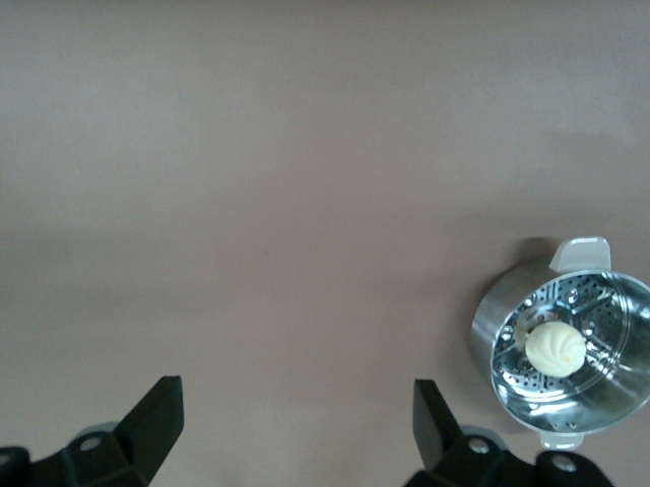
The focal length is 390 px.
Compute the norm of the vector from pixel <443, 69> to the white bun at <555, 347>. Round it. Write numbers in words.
sixteen inches
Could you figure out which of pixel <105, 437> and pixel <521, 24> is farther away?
pixel <521, 24>
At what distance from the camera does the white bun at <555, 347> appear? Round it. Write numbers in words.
twenty-one inches
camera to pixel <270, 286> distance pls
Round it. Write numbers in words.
twenty-two inches
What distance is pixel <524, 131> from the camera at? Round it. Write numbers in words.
twenty inches
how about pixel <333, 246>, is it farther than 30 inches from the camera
no
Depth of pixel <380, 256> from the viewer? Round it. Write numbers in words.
twenty-two inches
